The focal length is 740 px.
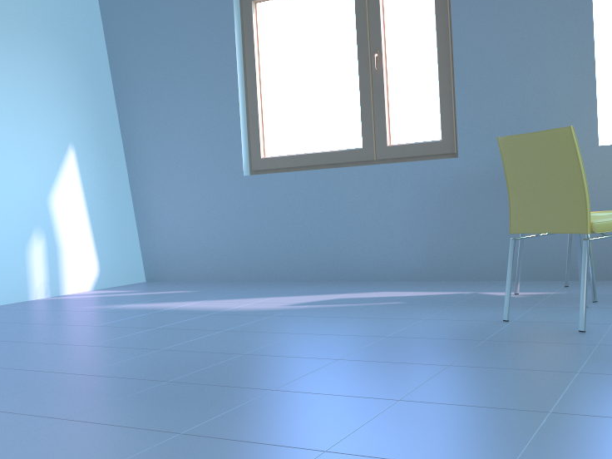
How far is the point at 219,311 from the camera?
3.55m

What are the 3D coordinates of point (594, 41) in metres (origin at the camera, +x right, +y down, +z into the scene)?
(1.51, -0.98, 3.86)

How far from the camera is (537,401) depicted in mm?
1695

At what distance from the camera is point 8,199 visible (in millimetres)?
4479

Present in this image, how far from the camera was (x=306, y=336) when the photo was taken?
273 cm

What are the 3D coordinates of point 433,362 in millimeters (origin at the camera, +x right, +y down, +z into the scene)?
(376, 390, 2167)

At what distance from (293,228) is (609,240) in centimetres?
191

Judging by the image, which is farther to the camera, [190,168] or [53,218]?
[190,168]

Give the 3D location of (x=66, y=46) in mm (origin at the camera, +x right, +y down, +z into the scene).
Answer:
(-1662, -1264, 5117)

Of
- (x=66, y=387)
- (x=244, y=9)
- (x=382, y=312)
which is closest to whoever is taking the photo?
(x=66, y=387)

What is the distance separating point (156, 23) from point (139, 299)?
2.11 meters

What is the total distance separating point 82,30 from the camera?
5.29 m

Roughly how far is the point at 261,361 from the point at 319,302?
1.38 m

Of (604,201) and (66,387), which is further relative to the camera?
(604,201)

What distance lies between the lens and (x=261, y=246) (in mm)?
4912

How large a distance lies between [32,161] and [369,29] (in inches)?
89.5

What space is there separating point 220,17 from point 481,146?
2.00m

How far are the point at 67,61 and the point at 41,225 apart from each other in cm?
122

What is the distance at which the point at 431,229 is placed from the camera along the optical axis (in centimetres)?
434

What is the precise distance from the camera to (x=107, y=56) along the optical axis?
17.9 ft

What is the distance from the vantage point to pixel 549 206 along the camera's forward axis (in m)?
2.62

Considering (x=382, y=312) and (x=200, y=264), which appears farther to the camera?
(x=200, y=264)

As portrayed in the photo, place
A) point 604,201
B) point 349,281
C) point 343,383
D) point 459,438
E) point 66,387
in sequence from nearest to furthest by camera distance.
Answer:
1. point 459,438
2. point 343,383
3. point 66,387
4. point 604,201
5. point 349,281
